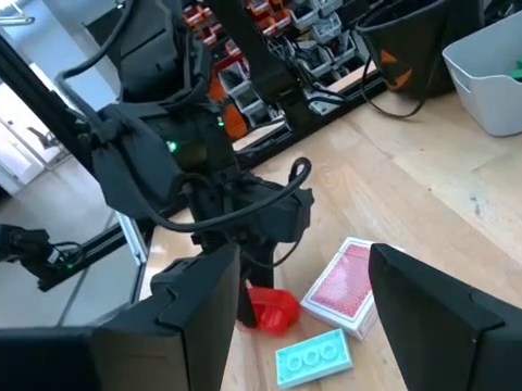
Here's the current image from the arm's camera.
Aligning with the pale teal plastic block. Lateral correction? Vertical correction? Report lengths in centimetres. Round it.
Right 3 cm, down 17 cm.
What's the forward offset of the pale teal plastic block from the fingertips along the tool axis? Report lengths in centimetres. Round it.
Roughly 13 cm.
